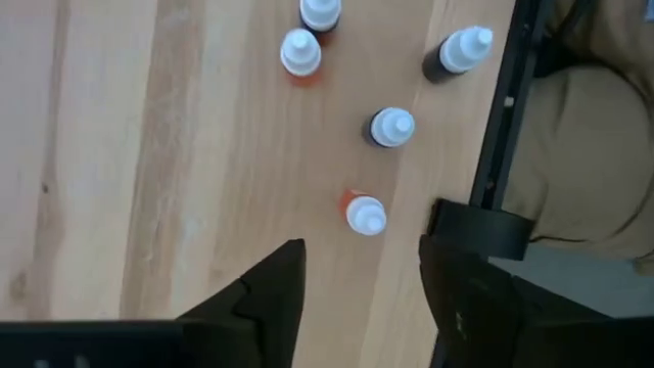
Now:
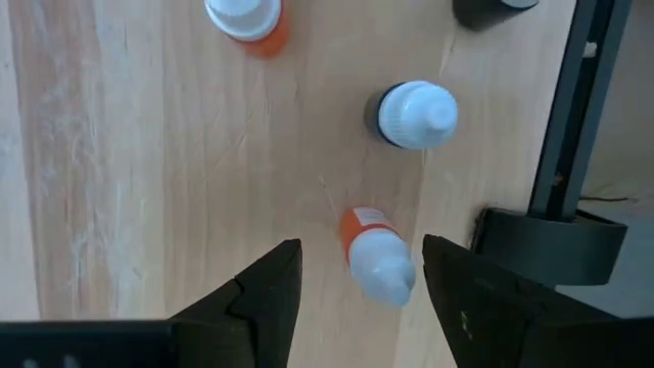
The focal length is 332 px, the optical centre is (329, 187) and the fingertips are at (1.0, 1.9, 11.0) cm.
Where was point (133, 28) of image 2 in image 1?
[224, 62]
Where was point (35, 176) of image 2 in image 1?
[144, 150]
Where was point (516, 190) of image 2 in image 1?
[461, 188]
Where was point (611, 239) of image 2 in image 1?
[525, 228]
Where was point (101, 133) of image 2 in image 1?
[192, 125]
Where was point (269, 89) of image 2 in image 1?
[304, 107]
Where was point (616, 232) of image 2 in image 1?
[529, 223]
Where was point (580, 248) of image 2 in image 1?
[503, 231]
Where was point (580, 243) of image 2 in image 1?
[505, 228]
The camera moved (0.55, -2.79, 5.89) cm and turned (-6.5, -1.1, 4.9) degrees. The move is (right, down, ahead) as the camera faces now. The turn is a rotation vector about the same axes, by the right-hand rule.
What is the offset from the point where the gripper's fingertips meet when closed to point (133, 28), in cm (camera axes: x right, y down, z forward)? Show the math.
Match in image 1: (224, 62)
Lens distortion: small
With the camera's turn undone = (224, 62) rotated by (6.5, 1.1, -4.9) degrees = (214, 28)
Parallax in x = 214 - 133 = 81 px
Pixels from centre = 214 - 329 = -115 px
Depth = (focal length · move right - pixels from centre · move ahead) / parallax = (332 · 0.55 - (-115) · 5.89) / 81 = (182.6 - (-677.35)) / 81 = 859.95 / 81 = 10.6 cm
Right of the camera = (x - centre x) · depth / focal length = (133 - 329) · 10.6 / 332 = -6.3 cm
Down from the camera = (y - centre y) · depth / focal length = (28 - 187) · 10.6 / 332 = -5.1 cm
Offset = (right, down, depth) - fingertips = (-6.3, -5.1, 10.6) - (1.0, 1.9, 11.0) = (-7.3, -7.0, -0.4) cm
Between the fingers? no
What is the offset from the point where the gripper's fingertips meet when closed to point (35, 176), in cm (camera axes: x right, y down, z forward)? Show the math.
Match in image 1: (144, 150)
Lens distortion: small
With the camera's turn undone = (144, 150) rotated by (6.5, 1.1, -4.9) degrees = (145, 128)
Parallax in x = 145 - 35 = 110 px
Pixels from centre = 145 - 329 = -184 px
Depth = (focal length · move right - pixels from centre · move ahead) / parallax = (332 · 0.55 - (-184) · 5.89) / 110 = (182.6 - (-1083.76)) / 110 = 1266.36 / 110 = 11.5 cm
Right of the camera = (x - centre x) · depth / focal length = (35 - 329) · 11.5 / 332 = -10.2 cm
Down from the camera = (y - centre y) · depth / focal length = (176 - 187) · 11.5 / 332 = -0.4 cm
Offset = (right, down, depth) - fingertips = (-10.2, -0.4, 11.5) - (1.0, 1.9, 11.0) = (-11.2, -2.3, 0.5) cm
Between the fingers? no
